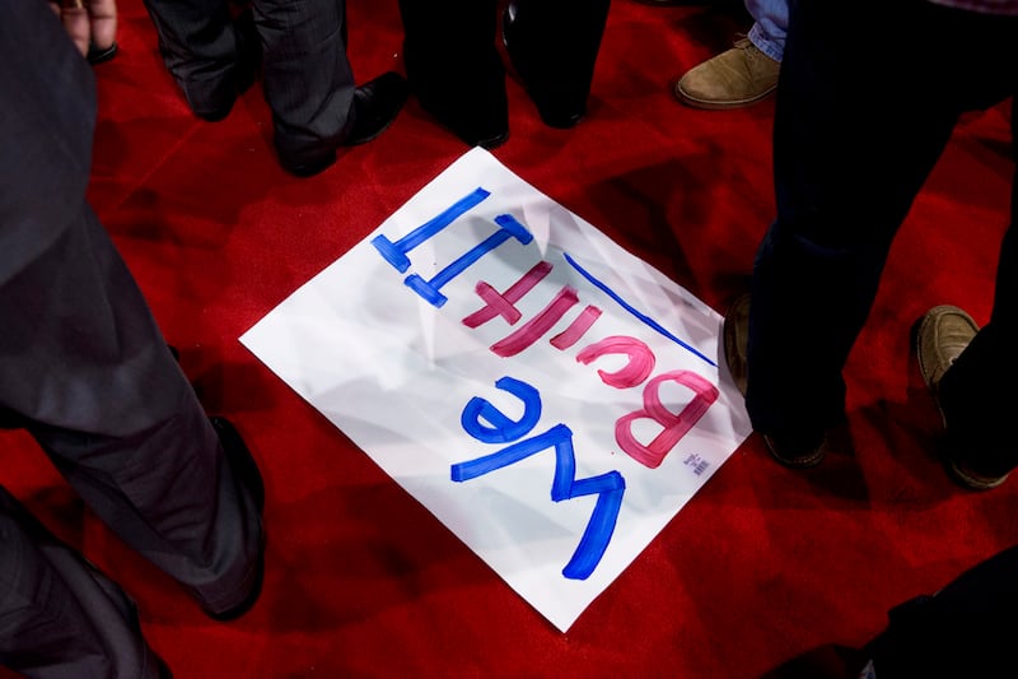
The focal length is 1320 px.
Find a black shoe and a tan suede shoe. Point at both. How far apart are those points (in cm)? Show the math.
Black shoe: at (256, 492), depth ≈ 186.3 cm
Tan suede shoe: at (933, 367), depth ≈ 200.8 cm
Difference across the image ≈ 101.9 cm
Depth difference = 200.8 - 186.3 = 14.5 cm
Straight-line distance = √(difference across the image² + depth difference²) = √(101.9² + 14.5²) = 102.9 cm
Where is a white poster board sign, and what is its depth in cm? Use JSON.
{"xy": [515, 378], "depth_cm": 196.1}
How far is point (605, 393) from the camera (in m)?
1.955
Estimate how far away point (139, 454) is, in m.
1.526
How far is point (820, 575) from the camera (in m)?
1.854
